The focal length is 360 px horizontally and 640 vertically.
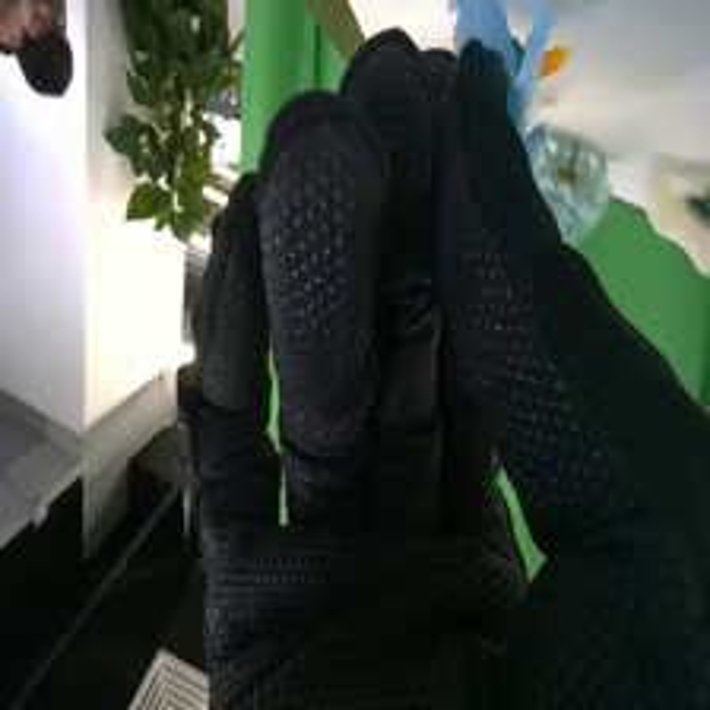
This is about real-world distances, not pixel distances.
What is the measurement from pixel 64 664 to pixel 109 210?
5.153 feet

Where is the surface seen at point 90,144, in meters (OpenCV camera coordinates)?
(-1.644, -0.719, 2.176)

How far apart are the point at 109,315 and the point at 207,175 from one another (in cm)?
90.9

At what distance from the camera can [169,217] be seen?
8.375 feet

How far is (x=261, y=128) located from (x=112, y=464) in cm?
250.4

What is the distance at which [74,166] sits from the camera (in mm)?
2182

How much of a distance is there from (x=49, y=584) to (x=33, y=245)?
126.7 centimetres

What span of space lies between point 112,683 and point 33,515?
86.8 centimetres

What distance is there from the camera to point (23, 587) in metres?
2.22

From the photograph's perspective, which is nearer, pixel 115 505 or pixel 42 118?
pixel 42 118

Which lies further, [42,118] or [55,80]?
[42,118]

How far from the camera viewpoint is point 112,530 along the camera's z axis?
9.442ft

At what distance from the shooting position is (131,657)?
6.728 feet

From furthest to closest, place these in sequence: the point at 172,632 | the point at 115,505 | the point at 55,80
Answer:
the point at 115,505, the point at 172,632, the point at 55,80

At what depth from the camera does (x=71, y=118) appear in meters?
2.13

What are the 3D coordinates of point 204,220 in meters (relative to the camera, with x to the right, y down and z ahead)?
(-1.122, -0.543, 2.606)

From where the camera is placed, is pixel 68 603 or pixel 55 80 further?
pixel 68 603

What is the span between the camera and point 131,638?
211.4cm

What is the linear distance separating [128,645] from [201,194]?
1.70 meters

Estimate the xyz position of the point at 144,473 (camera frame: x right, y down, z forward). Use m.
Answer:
(-1.786, 0.571, 2.969)

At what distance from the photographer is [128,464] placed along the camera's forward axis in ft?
9.89

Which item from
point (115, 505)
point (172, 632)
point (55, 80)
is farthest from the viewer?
point (115, 505)

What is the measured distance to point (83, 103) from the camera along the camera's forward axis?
2.11m
